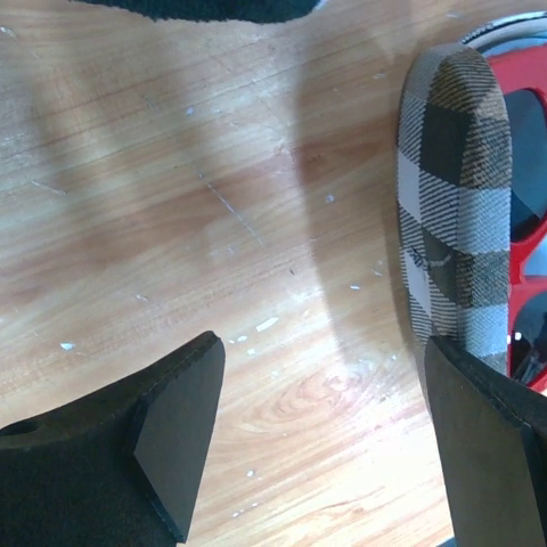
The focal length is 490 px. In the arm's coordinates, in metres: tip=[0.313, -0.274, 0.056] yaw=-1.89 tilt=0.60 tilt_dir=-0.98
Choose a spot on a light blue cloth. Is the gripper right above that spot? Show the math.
Light blue cloth: at (543, 261)
Where the gripper would land: (280, 283)
Error right in the image: about 0.090 m
Error up in the image: about 0.011 m
Image right, in the arm's axes = (cos(yaw), sin(yaw)) = (cos(-1.89), sin(-1.89)) = (-0.314, -0.949)
Image up, in the arm's axes = (-sin(yaw), cos(yaw)) = (0.949, -0.314)
Move = error right * image right + error up * image up = 0.090 * (-0.314, -0.949) + 0.011 * (0.949, -0.314) = (-0.018, -0.089) m
Goal = tip + move = (0.313, -0.274) + (-0.018, -0.089) = (0.295, -0.363) m
Distance to move = sqrt((-0.018)^2 + (-0.089)^2) = 0.091 m
Lined up (within 0.02 m)? 0.091 >= 0.02, so no
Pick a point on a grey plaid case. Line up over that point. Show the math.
Grey plaid case: at (452, 131)
Where the gripper would land: (280, 283)
Error right in the image: about 0.026 m
Error up in the image: about 0.062 m
Image right, in the arm's axes = (cos(yaw), sin(yaw)) = (cos(-1.89), sin(-1.89)) = (-0.314, -0.949)
Image up, in the arm's axes = (-sin(yaw), cos(yaw)) = (0.949, -0.314)
Move = error right * image right + error up * image up = 0.026 * (-0.314, -0.949) + 0.062 * (0.949, -0.314) = (0.051, -0.044) m
Goal = tip + move = (0.313, -0.274) + (0.051, -0.044) = (0.364, -0.318) m
Distance to move = sqrt(0.051^2 + (-0.044)^2) = 0.067 m
Lined up before the move (within 0.02 m)? 0.067 >= 0.02, so no
